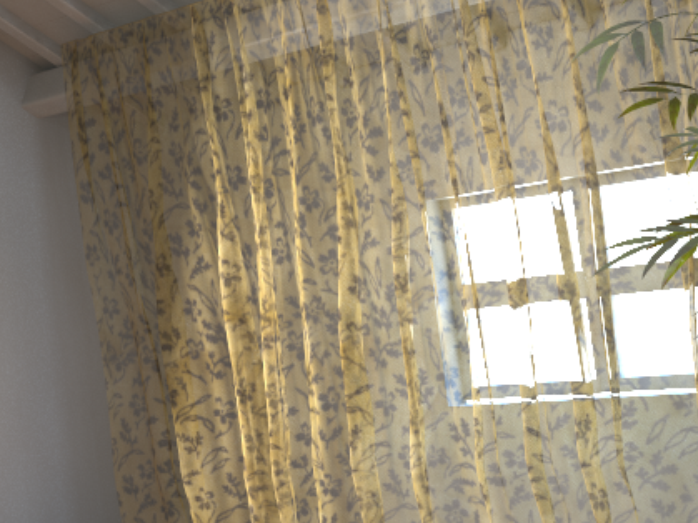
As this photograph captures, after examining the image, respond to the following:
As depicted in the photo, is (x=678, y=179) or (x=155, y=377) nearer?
(x=155, y=377)

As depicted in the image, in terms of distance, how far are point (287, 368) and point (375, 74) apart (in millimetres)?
3367

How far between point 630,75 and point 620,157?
2.41 feet

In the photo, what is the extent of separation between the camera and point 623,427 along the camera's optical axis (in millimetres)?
13220

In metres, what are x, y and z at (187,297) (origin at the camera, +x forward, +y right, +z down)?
(17.02, -1.87, 0.41)

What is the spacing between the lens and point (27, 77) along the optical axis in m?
7.42

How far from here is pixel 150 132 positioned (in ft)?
71.0

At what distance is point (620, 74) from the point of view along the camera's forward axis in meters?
11.7

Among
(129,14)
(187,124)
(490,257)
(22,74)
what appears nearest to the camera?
(129,14)

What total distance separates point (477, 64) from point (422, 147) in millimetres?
6856

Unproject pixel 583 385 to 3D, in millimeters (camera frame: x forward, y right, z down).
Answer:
(18372, 2870, 1510)

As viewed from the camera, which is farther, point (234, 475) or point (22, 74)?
point (234, 475)

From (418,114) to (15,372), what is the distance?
8276 millimetres

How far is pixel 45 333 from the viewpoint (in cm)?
734

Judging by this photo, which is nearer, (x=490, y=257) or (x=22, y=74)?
(x=22, y=74)

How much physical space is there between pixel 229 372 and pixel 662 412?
17.2 ft

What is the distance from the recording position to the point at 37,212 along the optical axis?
738 cm

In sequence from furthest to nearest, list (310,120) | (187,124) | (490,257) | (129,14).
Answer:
(187,124) → (310,120) → (490,257) → (129,14)

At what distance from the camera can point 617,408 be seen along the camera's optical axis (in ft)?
60.1

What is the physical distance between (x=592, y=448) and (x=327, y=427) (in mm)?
3768

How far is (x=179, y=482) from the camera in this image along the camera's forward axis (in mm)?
17400

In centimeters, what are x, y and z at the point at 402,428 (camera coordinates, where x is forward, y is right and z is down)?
(1502, 53, 168)

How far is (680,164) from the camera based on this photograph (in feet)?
62.5
